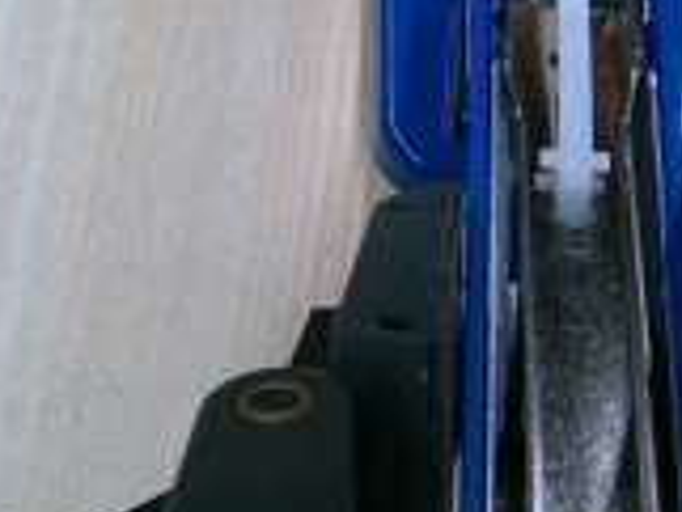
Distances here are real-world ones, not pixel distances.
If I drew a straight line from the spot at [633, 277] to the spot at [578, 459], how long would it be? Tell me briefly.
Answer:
About 19 mm.
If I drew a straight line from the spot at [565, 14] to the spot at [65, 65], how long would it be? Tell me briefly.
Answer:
About 86 mm.
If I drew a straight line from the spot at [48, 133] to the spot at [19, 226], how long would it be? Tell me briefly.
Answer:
About 15 mm.
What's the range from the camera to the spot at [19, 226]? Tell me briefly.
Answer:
146 mm.
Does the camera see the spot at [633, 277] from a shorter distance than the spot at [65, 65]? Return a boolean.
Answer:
true
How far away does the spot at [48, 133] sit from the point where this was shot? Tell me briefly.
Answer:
Close to 149 mm.
